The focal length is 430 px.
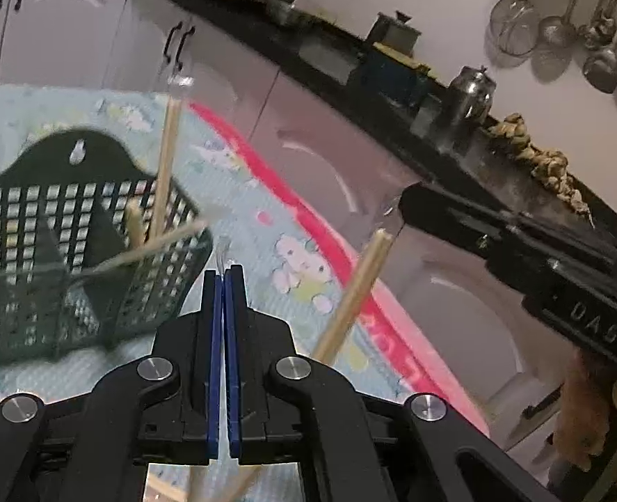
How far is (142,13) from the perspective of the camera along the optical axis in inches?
44.36

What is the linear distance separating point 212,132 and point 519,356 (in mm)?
628

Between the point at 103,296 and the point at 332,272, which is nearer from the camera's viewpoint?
the point at 103,296

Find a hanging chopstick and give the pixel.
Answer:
[348,298]

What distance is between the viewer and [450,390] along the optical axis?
0.487m

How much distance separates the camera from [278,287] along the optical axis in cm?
48.6

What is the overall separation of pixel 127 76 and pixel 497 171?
3.767 feet

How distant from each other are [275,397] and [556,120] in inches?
44.95

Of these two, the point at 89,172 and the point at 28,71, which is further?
the point at 28,71

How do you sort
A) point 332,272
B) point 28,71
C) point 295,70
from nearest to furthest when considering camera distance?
point 332,272 < point 295,70 < point 28,71

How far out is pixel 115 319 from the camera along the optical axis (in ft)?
1.011

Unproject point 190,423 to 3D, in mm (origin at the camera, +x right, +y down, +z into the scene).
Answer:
(-19, 31, 70)

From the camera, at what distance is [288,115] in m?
0.806

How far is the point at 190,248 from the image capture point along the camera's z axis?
30.7 cm

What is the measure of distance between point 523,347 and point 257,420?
60.6 centimetres

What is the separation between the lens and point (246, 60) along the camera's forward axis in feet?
2.825

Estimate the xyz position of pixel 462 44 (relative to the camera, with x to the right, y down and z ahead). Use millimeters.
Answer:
(465, -555, 1066)

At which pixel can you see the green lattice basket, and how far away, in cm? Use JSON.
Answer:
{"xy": [77, 298], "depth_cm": 26.3}

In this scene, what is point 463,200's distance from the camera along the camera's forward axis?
0.172 metres
